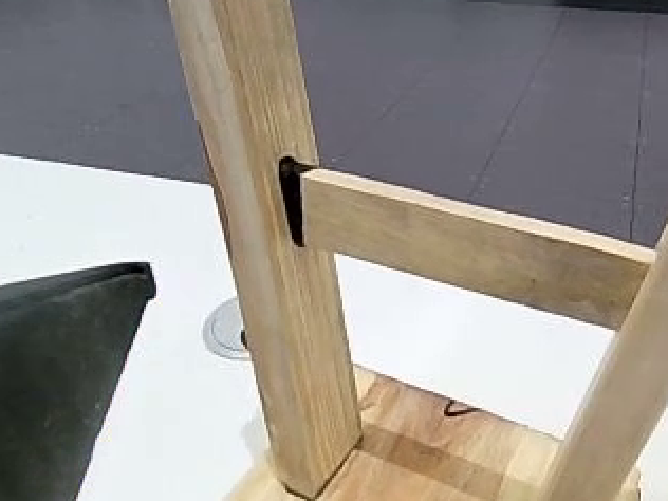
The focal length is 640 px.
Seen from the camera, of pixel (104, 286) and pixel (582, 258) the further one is pixel (582, 258).
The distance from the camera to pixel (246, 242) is 0.21 metres.
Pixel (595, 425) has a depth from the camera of 0.16 metres.
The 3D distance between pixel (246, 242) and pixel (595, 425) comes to 0.12 metres.
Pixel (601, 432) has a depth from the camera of 0.16 metres.
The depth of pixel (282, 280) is 0.21 metres.
